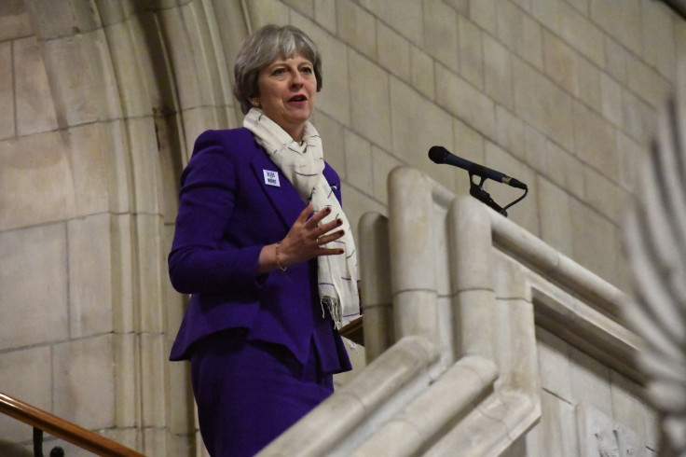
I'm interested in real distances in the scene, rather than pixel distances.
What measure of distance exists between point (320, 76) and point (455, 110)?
602 centimetres

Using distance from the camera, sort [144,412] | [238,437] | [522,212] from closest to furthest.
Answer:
1. [238,437]
2. [144,412]
3. [522,212]

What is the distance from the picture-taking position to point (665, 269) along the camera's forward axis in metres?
3.55

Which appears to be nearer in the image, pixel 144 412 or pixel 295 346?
pixel 295 346

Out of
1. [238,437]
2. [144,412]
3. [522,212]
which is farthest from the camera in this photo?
[522,212]

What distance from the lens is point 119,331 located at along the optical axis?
9.95m

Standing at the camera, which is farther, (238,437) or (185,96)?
(185,96)

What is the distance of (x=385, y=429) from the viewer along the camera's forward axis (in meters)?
5.74

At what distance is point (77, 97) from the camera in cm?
1032

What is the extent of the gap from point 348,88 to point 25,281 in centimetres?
186

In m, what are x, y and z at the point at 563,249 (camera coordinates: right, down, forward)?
(1.14, 0.11, 14.05)

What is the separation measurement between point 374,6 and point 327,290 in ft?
19.4

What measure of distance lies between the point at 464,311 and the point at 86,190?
4.17 metres

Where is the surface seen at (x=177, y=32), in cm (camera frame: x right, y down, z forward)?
(-62, -74, 1029)

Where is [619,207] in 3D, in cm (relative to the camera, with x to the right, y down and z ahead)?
(155, -12, 1533)

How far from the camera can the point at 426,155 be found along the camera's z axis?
1211 centimetres

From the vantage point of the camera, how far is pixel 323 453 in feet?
18.3

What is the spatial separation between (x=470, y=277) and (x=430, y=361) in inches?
11.6

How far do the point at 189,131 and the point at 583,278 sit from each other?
3.56 meters

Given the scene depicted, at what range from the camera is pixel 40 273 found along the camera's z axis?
1021 centimetres

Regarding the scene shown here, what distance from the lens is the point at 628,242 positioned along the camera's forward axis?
3444mm

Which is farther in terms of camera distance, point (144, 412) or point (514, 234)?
point (144, 412)

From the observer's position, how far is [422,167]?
12029 mm
